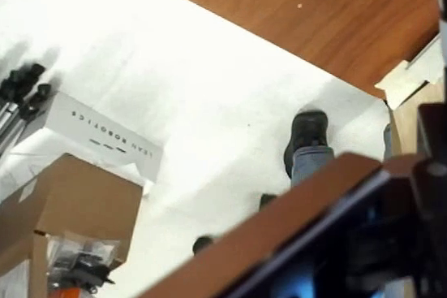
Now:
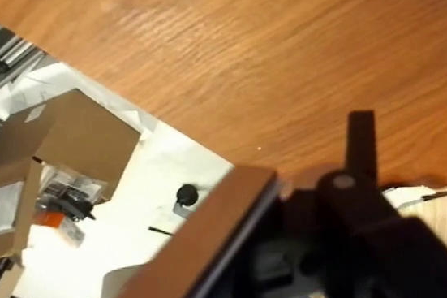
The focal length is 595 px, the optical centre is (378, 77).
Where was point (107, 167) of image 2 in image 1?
[115, 226]
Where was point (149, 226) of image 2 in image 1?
hidden
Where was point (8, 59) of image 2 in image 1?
out of view
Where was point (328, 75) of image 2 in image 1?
out of view
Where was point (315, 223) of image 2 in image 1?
on the gripper
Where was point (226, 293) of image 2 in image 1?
on the gripper
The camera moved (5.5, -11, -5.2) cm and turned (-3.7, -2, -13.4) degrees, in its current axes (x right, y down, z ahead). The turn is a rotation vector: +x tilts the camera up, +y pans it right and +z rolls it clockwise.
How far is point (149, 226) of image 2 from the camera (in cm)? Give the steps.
In image 1: hidden, so can't triangulate
Depth by eye ≈ 235.0 cm
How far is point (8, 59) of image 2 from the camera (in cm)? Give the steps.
In image 1: out of view, so can't triangulate
Depth by eye ≈ 142.6 cm
